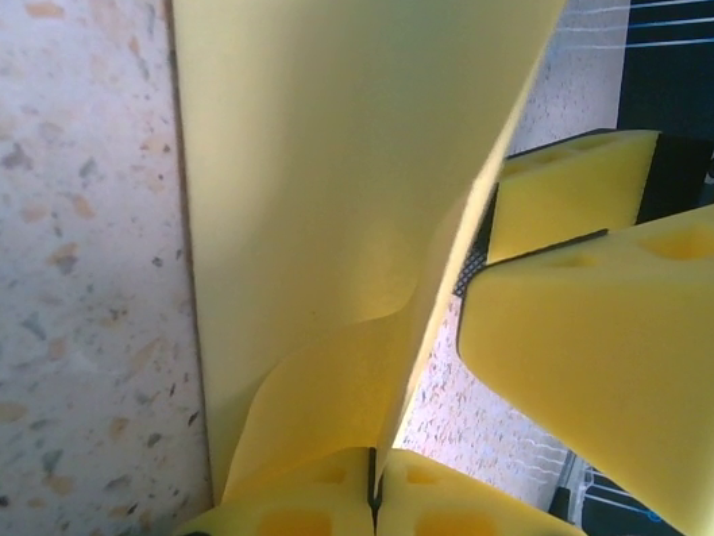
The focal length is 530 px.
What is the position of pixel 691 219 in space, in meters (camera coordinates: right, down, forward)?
(0.046, -0.007, 0.070)

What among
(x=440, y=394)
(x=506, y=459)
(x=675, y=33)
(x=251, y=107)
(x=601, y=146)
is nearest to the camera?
(x=251, y=107)

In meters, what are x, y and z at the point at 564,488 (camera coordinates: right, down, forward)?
(0.202, 0.213, 0.495)

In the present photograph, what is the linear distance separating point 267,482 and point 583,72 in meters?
0.300

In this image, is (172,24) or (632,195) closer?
(172,24)

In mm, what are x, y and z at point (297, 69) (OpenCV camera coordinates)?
(-8, -27, 72)

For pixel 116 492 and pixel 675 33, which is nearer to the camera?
pixel 116 492

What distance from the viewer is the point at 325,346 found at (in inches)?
3.47

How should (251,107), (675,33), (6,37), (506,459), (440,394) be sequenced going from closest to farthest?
1. (6,37)
2. (251,107)
3. (440,394)
4. (506,459)
5. (675,33)

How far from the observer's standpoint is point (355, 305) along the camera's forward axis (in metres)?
0.089

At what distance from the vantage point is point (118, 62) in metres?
0.056

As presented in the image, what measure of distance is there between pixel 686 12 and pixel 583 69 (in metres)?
0.318

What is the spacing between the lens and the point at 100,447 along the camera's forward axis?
5.9 cm

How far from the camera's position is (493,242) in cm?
12.0

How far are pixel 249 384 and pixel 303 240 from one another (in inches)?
0.89

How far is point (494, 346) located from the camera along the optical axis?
7.3cm

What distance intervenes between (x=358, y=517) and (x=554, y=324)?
3.5 centimetres

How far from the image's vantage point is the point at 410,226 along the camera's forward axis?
0.085 metres

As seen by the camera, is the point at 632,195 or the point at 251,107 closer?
the point at 251,107

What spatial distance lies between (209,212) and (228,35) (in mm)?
21

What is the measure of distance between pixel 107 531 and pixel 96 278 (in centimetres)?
3.0

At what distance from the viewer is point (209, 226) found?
0.068 m

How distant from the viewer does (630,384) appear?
6.1 cm
